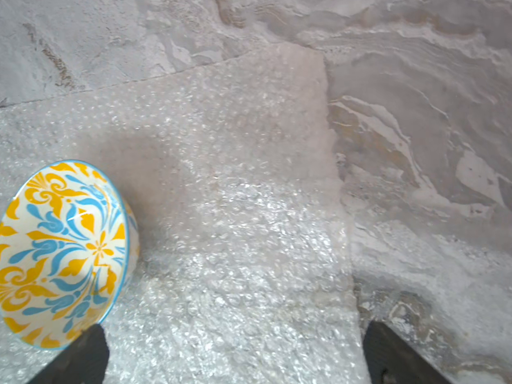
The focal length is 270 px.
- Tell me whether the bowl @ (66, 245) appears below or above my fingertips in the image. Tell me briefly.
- The bowl @ (66, 245) appears above the fingertips in the image.
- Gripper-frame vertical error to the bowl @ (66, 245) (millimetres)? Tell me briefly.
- The gripper should go 56 mm down.
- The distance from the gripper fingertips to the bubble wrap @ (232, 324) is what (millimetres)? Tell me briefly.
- I estimate 122 mm.
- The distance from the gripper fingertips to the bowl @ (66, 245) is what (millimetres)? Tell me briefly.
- I estimate 195 mm.
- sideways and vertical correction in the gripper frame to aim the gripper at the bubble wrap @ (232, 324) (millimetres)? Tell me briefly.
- The gripper should go 7 mm left and 93 mm down.
